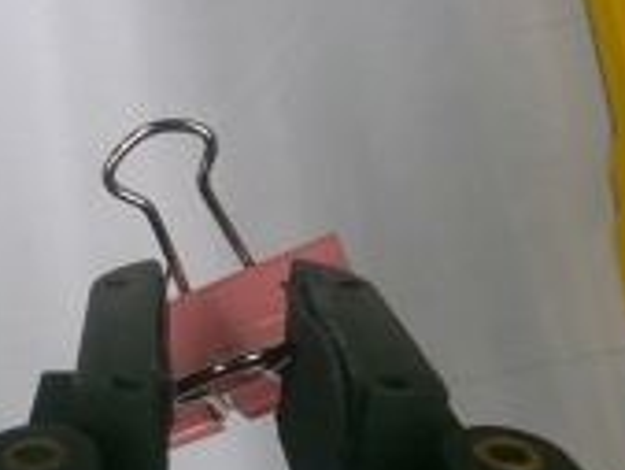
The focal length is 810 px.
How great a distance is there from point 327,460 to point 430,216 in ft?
0.730

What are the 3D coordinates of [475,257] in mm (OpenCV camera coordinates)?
(56, 9, 304)

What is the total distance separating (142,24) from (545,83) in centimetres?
14.7

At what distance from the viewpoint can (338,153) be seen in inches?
11.85

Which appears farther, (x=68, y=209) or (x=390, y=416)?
(x=68, y=209)

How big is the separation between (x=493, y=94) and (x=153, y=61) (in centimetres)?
12.3

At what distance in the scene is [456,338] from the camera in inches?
11.80

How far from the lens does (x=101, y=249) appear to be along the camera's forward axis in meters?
0.285

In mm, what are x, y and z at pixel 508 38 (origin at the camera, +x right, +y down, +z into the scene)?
(68, -69, 314)

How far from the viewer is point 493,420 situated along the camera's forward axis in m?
0.298

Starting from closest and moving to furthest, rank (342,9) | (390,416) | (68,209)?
(390,416) < (68,209) < (342,9)

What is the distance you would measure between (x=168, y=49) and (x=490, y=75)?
0.381ft

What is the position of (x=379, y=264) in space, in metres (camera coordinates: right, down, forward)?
(0.023, 0.011, 0.299)

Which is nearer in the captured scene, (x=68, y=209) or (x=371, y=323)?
(x=371, y=323)

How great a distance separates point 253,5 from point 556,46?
10.9 cm

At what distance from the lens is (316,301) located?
101 mm

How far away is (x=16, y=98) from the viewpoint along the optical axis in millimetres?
286

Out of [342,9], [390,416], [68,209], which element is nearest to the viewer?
[390,416]

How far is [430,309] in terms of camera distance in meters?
0.299

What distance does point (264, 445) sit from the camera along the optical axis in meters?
0.286

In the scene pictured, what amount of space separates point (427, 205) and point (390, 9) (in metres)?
0.072

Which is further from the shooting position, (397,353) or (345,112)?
(345,112)

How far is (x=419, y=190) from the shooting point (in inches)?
11.95
